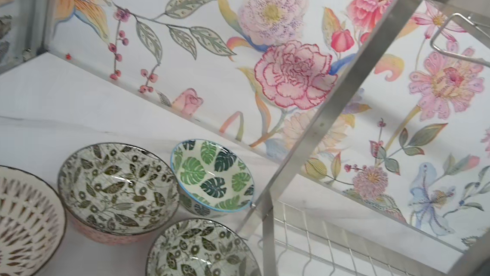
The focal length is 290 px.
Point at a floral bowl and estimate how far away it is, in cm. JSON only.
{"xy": [117, 184], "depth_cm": 34.3}
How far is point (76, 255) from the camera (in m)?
0.280
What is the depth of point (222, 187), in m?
0.433
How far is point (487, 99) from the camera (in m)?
0.592
